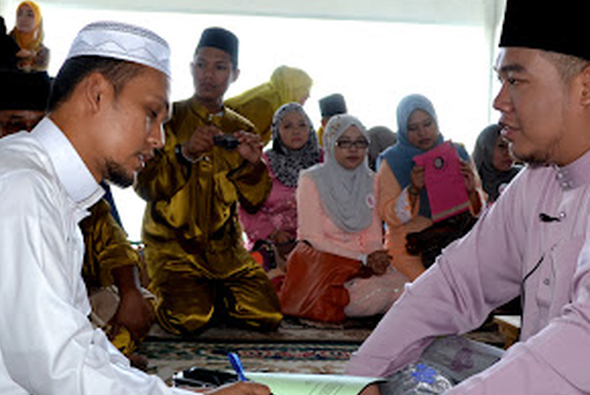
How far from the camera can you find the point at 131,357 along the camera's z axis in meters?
4.35

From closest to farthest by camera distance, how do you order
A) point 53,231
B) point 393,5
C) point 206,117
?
point 53,231, point 206,117, point 393,5

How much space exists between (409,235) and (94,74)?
4406 millimetres

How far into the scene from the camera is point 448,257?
2.76m

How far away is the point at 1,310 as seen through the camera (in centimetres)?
191

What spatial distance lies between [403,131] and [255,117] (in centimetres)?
172

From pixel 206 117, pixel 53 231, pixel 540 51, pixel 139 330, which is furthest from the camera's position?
pixel 206 117

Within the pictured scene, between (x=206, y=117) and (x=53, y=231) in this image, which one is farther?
(x=206, y=117)

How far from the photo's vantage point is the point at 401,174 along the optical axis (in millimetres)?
7004

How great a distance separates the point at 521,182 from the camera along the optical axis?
271cm

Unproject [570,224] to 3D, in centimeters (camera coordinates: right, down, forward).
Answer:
(60, 6, 246)

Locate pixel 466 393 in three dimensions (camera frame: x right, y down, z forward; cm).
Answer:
(32, 37, 207)

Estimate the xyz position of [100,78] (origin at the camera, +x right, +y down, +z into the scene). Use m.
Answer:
(-0.40, -0.25, 2.25)

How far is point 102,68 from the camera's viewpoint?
2.27 meters

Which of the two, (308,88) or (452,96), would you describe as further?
(452,96)

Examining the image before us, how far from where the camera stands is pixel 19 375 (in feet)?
6.36

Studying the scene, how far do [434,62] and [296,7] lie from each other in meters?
1.68

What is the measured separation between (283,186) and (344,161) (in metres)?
0.54

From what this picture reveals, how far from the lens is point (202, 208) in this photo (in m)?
5.85

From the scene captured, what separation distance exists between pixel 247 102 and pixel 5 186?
6.76 m

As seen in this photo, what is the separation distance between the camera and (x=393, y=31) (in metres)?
12.4

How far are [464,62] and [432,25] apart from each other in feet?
1.79

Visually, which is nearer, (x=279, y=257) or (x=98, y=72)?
(x=98, y=72)
